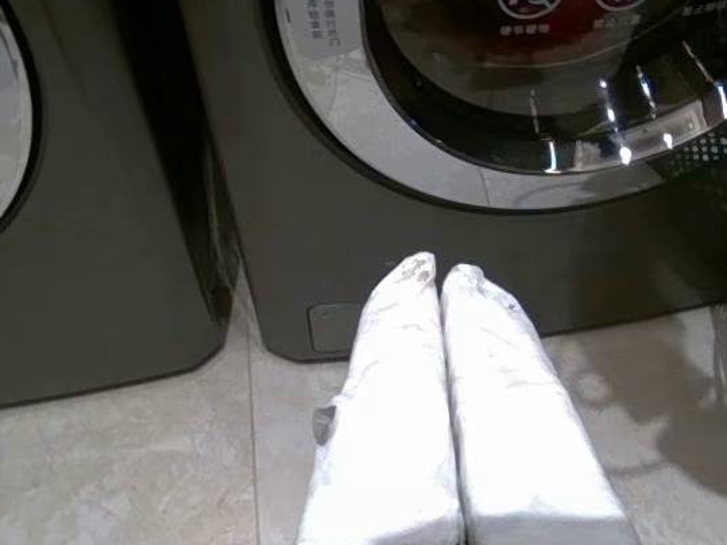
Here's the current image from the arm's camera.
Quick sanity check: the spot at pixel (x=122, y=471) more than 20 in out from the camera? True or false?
true
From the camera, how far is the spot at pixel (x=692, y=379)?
about 44.1 in
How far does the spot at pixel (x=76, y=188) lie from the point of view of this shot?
about 32.2 in
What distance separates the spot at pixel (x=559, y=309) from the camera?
about 43.0 in
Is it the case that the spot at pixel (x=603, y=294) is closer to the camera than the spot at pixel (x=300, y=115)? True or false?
false
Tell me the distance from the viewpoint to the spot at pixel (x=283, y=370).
about 44.9 in
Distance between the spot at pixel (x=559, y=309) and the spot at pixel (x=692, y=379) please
about 7.9 in
